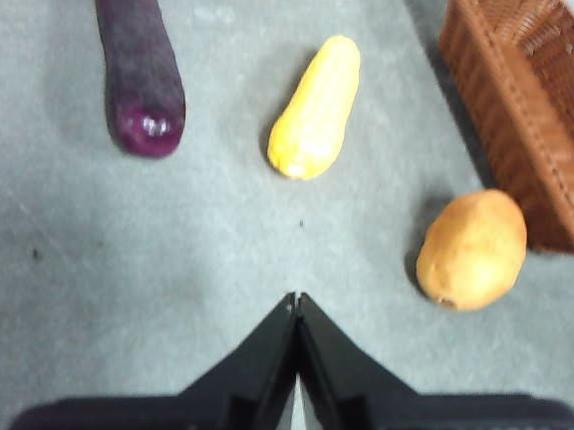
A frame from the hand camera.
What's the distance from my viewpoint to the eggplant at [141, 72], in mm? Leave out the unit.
239
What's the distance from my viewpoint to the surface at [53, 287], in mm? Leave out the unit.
213
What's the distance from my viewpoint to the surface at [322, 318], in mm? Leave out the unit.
112
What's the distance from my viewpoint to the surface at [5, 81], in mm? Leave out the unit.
245
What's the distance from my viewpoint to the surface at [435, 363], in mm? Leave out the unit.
289
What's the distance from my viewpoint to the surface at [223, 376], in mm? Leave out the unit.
85
